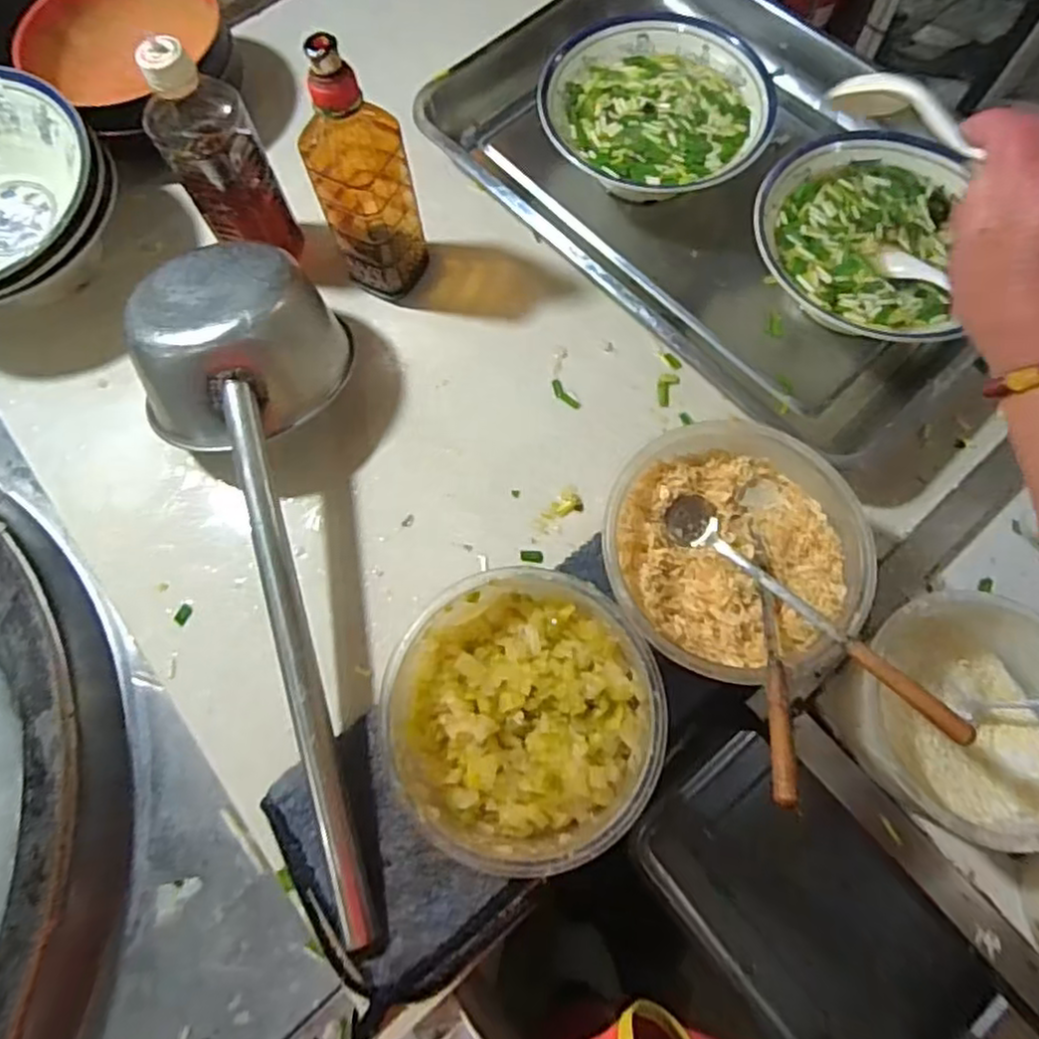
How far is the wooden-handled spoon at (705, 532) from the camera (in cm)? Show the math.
Edges: (671, 501), (962, 745)
True span across the line of sight ≈ 22.1 cm
Span in pixels = sqrt((962 - 671)^2 + (745 - 501)^2) = 380 px
Focal length ≈ 700 px
Depth = focal length * true span / span in pixels = 700 * 22.1 / 380 = 40.7 cm
